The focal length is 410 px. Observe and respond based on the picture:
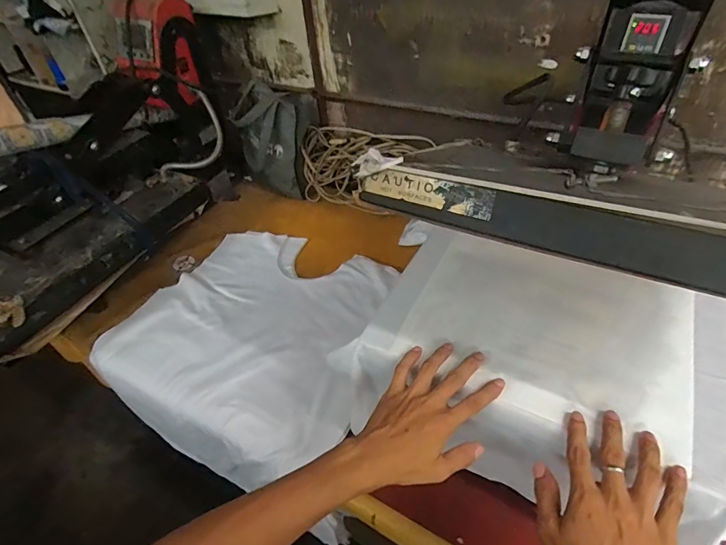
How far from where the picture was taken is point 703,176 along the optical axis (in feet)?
2.64

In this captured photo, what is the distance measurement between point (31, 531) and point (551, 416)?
179.0cm

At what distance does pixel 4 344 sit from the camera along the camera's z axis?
0.71 metres

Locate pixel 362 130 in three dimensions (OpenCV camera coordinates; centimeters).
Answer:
(-0.1, -38.8, 112.6)

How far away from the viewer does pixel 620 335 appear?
0.49 m

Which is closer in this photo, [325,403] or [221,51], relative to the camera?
[325,403]

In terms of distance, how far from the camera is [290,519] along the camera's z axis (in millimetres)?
369

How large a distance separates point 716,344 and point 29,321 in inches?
40.03

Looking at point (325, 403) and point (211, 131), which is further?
point (211, 131)

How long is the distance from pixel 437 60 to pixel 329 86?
0.968 ft

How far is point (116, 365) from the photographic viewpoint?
2.674 feet

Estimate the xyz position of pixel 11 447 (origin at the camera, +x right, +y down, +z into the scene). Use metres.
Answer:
(-1.336, 0.665, 1.566)

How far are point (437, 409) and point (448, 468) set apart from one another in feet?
0.19

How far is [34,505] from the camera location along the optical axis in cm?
143.6

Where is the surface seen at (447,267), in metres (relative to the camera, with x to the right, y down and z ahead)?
(0.122, -0.007, 0.591)

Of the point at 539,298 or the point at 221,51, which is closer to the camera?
the point at 539,298

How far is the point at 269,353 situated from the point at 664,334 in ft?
2.02

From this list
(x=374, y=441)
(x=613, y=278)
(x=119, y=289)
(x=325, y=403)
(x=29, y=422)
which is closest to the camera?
(x=374, y=441)

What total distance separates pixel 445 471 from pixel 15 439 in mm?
1896

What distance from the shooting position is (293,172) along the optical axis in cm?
111.0

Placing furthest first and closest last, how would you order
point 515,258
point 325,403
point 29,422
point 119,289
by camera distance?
point 29,422, point 119,289, point 325,403, point 515,258

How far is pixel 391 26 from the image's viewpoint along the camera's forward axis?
0.92 m

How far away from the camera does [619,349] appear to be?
475mm
